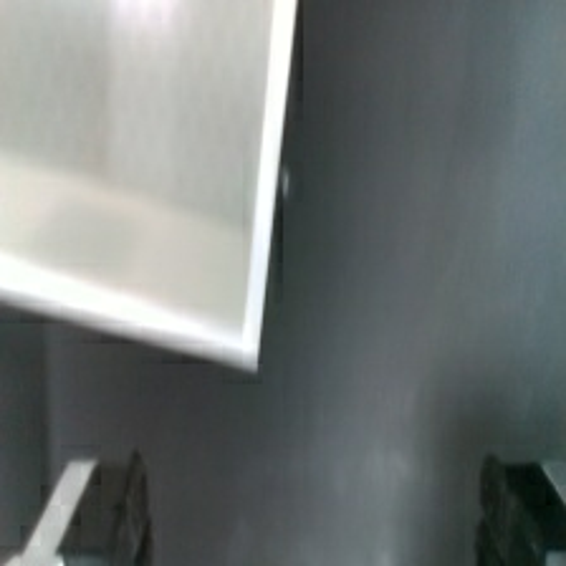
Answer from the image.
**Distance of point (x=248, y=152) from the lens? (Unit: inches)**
about 5.5 inches

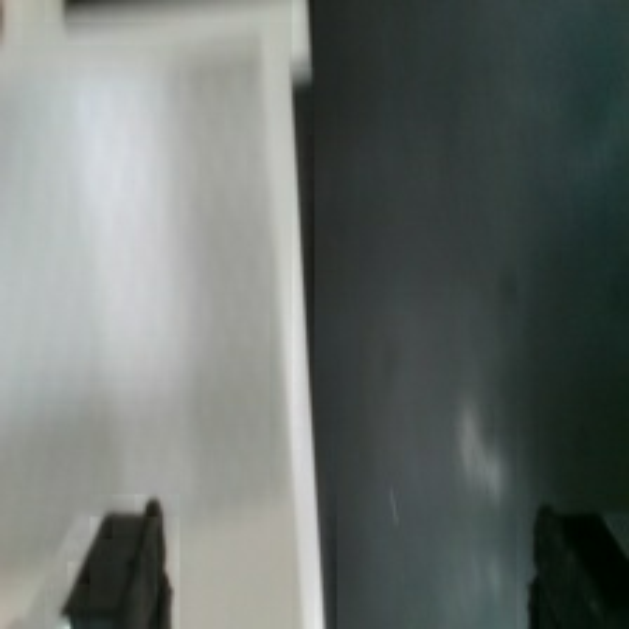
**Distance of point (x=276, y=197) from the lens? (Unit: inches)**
about 5.3 inches

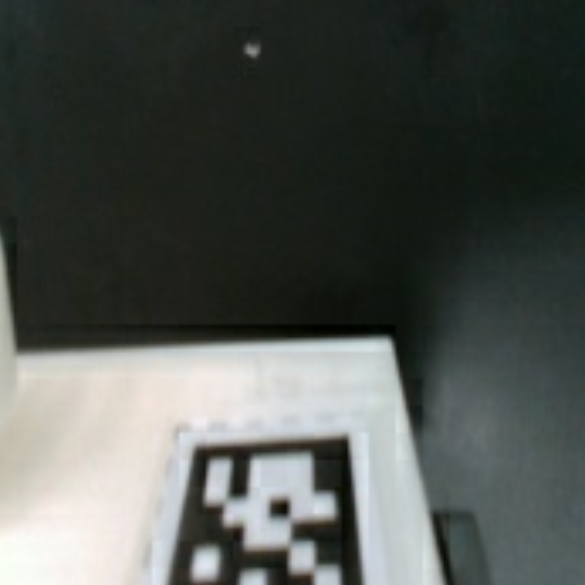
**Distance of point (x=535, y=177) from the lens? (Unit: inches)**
about 3.4 inches

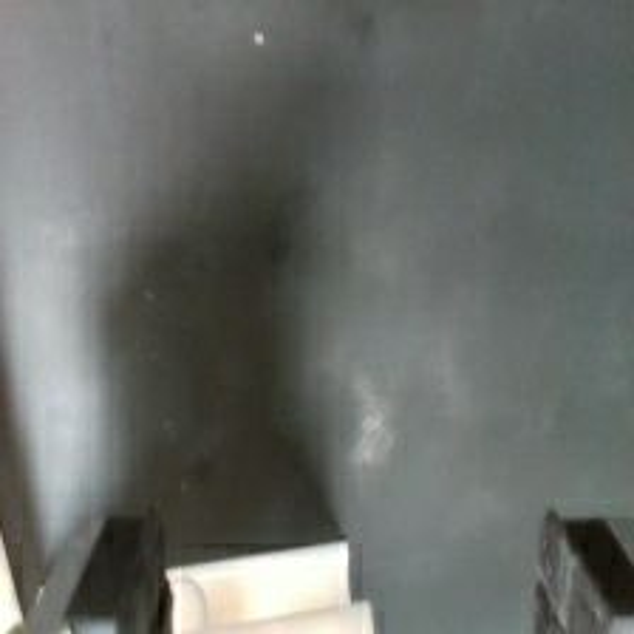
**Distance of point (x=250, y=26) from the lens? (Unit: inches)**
about 4.7 inches

